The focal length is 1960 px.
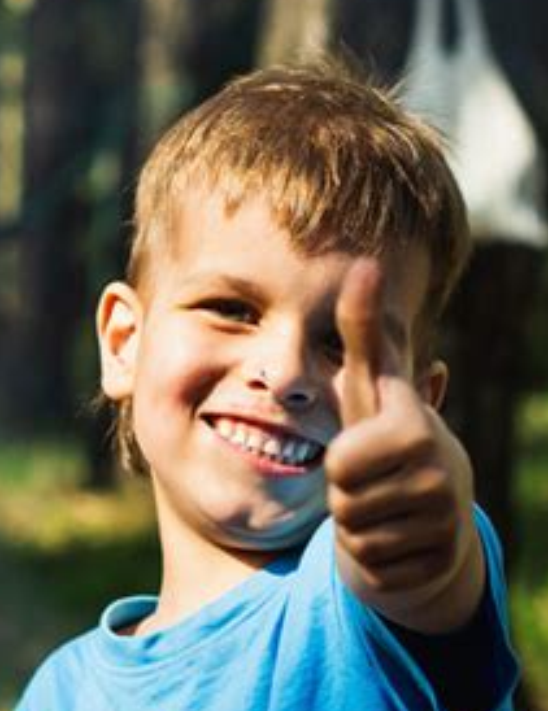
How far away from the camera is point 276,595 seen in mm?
1804

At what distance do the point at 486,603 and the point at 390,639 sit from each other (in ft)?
0.29

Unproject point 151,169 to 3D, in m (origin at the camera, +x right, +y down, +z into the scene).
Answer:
(-0.12, -0.19, 1.98)

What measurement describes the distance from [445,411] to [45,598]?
4.44 metres

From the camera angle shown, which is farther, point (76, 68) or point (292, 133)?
point (76, 68)

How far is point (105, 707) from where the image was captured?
76.3 inches

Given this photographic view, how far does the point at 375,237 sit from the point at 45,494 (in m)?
11.7

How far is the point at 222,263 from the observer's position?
71.3 inches

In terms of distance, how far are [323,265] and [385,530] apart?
1.25 ft

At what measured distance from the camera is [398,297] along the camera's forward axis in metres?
1.80

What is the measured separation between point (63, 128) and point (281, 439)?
52.2ft

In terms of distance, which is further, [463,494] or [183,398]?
[183,398]

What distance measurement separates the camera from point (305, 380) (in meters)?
1.75

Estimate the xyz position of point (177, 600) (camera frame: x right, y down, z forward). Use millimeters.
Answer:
(-95, 243, 1936)

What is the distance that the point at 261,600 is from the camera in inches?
71.5

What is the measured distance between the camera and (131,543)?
10.3 metres

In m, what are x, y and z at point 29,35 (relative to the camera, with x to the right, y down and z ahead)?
(-2.36, -3.09, 19.05)

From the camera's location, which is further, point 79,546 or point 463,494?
point 79,546

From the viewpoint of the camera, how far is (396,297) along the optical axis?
179cm

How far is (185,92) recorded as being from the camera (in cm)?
827

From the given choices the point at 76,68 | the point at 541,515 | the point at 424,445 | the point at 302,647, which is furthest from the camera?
the point at 76,68

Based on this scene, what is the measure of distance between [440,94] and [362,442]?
3538 mm

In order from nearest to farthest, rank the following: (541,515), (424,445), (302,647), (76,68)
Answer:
1. (424,445)
2. (302,647)
3. (541,515)
4. (76,68)
